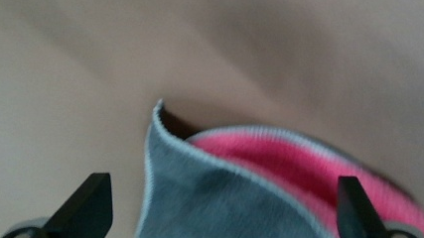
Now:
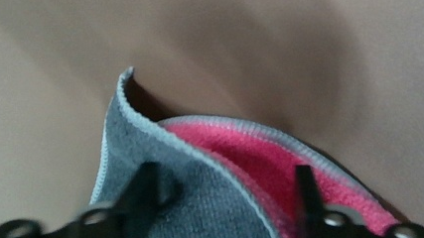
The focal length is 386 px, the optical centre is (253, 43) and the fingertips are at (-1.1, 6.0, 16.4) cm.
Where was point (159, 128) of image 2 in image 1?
[190, 146]
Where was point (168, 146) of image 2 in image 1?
[198, 159]
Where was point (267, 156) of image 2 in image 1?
[276, 151]
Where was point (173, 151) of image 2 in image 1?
[202, 163]
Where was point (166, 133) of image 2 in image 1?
[195, 149]
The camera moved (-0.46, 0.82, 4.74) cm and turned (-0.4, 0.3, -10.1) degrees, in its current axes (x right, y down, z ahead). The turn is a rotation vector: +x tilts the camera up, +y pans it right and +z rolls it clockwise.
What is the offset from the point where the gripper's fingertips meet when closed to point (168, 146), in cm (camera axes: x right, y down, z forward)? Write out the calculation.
Same point in image 1: (198, 159)
Lens distortion: small
Corrected for the turn = (198, 159) rotated by (0.4, -0.3, 10.1) degrees = (177, 145)
Parallax in x = 177 − 168 = 9 px, too small to triangulate
Depth by eye ≈ 14.7 cm
Right of the camera = (x − centre x) × depth / focal length = (168 − 253) × 14.7 / 386 = -3.2 cm
Down from the camera = (y − centre y) × depth / focal length = (146 − 43) × 14.7 / 386 = 3.9 cm
Offset = (right, down, depth) − fingertips = (-3.2, 3.9, 14.7) − (-1.1, 6.0, 16.4) = (-2.1, -2.1, -1.7) cm
If I closed now, would that point be between the fingertips? no
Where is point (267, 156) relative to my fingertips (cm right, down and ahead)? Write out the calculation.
Same point in image 1: (276, 151)
Lens distortion: small, but there's too little parallax to triangulate reliably
Depth by eye ≈ 16.1 cm
Right of the camera = (x − centre x) × depth / focal length = (267 − 253) × 16.1 / 386 = 0.6 cm
Down from the camera = (y − centre y) × depth / focal length = (156 − 43) × 16.1 / 386 = 4.7 cm
Offset = (right, down, depth) − fingertips = (0.6, 4.7, 16.1) − (-1.1, 6.0, 16.4) = (1.7, -1.3, -0.3) cm
If I closed now, would that point be between the fingertips? maybe
